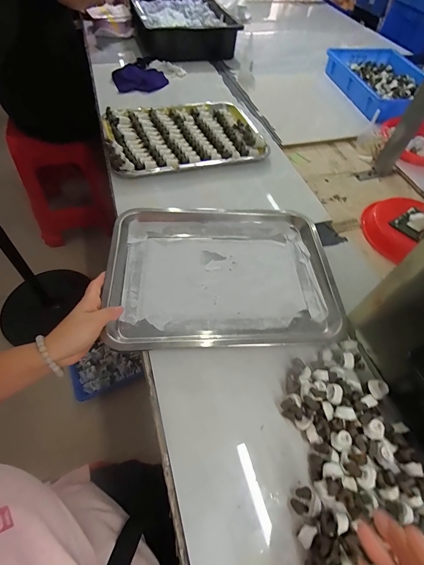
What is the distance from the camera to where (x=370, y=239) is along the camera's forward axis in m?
0.553

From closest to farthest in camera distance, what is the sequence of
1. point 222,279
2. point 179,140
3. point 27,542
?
point 27,542 → point 222,279 → point 179,140

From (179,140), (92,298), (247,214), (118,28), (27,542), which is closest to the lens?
(27,542)

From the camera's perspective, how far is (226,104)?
769 millimetres

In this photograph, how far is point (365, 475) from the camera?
12.18 inches

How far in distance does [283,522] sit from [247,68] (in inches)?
43.09

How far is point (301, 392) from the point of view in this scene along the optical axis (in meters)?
0.352

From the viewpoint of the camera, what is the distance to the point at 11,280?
1.320 meters

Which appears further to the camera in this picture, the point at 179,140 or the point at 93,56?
the point at 93,56

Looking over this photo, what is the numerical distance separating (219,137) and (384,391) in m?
0.594

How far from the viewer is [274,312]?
438 mm

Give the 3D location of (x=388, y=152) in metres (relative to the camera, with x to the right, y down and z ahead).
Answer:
(0.389, -0.287, 0.638)

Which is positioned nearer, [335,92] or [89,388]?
[335,92]

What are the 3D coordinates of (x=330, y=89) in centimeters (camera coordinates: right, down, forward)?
(37.3, -60.7, 91.2)

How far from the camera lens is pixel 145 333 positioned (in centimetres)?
41.0

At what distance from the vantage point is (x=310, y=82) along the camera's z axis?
907 mm

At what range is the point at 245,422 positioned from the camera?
0.357m

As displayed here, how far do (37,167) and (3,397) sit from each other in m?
1.156

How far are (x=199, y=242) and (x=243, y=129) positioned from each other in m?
0.337

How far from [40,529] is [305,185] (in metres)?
0.625

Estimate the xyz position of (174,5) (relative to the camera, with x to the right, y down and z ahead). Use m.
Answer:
(-0.148, -1.095, 1.142)

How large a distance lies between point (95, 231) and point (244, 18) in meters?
1.170

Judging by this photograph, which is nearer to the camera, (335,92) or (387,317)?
(387,317)
